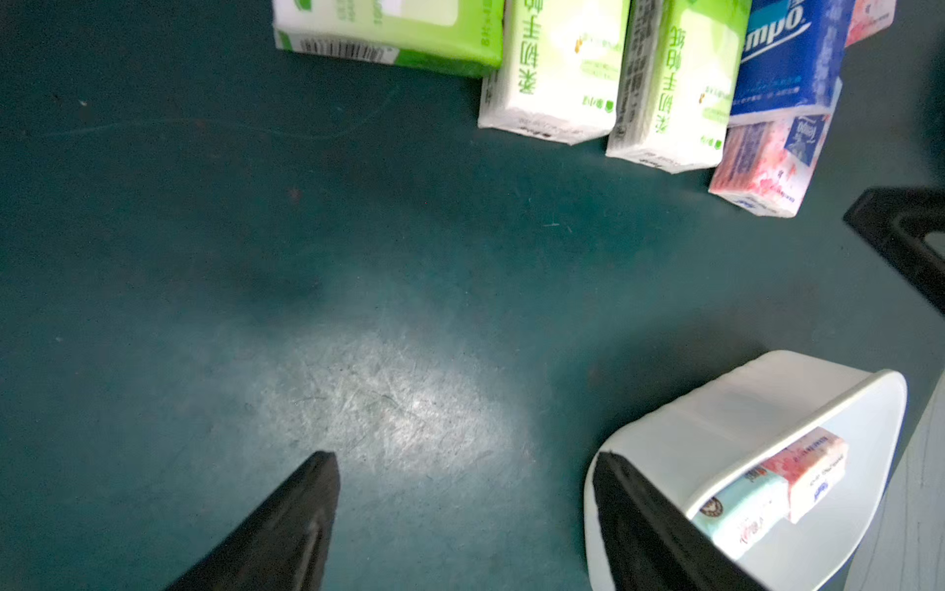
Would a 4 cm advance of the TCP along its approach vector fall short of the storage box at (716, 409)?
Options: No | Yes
Yes
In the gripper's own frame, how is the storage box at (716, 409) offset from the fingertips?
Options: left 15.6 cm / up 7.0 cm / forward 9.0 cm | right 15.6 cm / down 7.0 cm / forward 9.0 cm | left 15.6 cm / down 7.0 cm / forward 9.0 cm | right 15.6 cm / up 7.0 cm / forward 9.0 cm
right 15.6 cm / down 7.0 cm / forward 9.0 cm
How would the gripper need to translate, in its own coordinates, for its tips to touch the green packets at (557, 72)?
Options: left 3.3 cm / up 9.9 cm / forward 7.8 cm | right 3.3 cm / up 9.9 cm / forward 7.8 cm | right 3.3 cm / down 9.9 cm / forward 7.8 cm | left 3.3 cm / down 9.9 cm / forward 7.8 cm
right 3.3 cm / up 9.9 cm / forward 7.8 cm
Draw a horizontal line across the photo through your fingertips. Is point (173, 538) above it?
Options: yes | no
no
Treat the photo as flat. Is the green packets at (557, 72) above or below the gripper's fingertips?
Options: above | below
above
